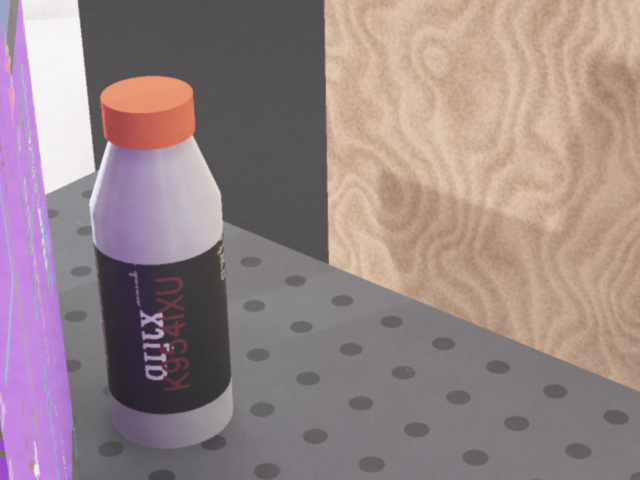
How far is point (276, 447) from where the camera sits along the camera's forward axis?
1.707 feet

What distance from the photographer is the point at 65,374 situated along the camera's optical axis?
1.573 feet

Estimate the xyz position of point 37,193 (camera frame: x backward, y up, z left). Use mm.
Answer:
(-422, 13, 82)

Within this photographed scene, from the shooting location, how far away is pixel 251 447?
1.708 feet

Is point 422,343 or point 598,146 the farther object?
point 598,146

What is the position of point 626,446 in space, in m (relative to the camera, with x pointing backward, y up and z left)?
(-0.517, -0.073, -0.108)

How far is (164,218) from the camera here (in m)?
0.478

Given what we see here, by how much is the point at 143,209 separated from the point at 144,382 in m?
0.067

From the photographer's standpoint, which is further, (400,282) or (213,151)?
(213,151)

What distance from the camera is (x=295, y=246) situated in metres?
1.734

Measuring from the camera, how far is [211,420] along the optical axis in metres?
0.523

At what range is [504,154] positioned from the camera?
790 mm

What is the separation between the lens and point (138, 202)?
18.76 inches

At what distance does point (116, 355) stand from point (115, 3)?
1.324 metres

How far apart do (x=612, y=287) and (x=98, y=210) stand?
1.220 ft

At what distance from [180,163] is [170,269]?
3.6cm

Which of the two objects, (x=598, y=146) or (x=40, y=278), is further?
(x=598, y=146)
